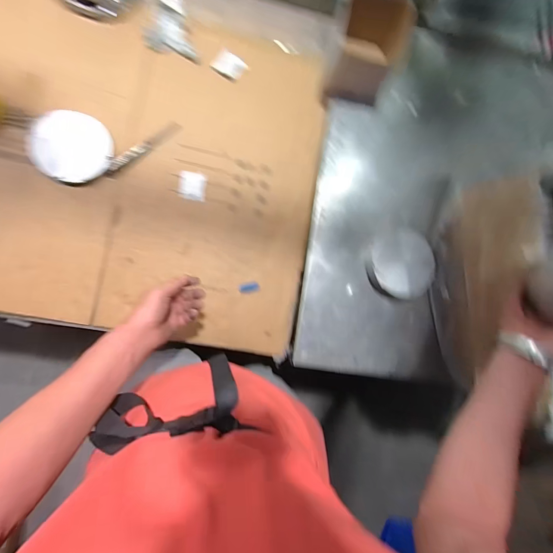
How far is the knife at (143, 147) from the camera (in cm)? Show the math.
Edges: (105, 172), (180, 126)
Actual span across the view ≈ 18.4 cm
Apparent span = √((180 − 105)² + (172 − 126)²) = 88 px
Focal length ≈ 310 px
Distance from the camera = focal length × actual span / apparent span = 310 × 18.4 / 88 = 64.8 cm
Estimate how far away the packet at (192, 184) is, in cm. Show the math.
Edges: (192, 171), (192, 200)
Actual span across the view ≈ 6.2 cm
Apparent span = 200 − 171 = 29 px
Distance from the camera = focal length × actual span / apparent span = 310 × 6.2 / 29 = 66.3 cm
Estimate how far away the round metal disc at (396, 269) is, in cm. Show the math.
Edges: (400, 229), (400, 300)
Actual span across the view ≈ 15.6 cm
Apparent span = 300 − 229 = 71 px
Distance from the camera = focal length × actual span / apparent span = 310 × 15.6 / 71 = 68.1 cm
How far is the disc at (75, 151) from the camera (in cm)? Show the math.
Edges: (26, 147), (114, 147)
Actual span across the view ≈ 17.1 cm
Apparent span = 114 − 26 = 88 px
Distance from the camera = focal length × actual span / apparent span = 310 × 17.1 / 88 = 60.2 cm
